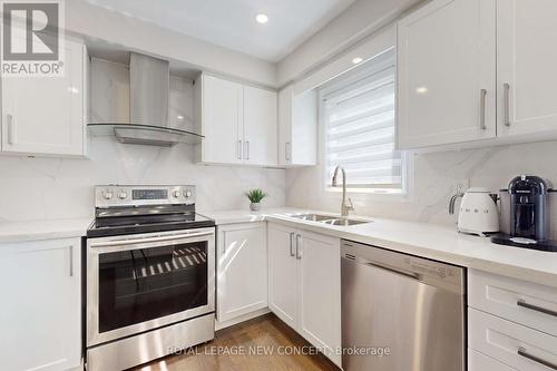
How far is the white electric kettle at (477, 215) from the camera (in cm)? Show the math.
Endpoints: (448, 211), (498, 211)
Actual size: about 26.2 cm
Apparent size = 498 - 448 = 50 px
Focal length: about 250 px
Depth = focal length * actual size / apparent size = 250 * 26.2 / 50 = 131.0 cm
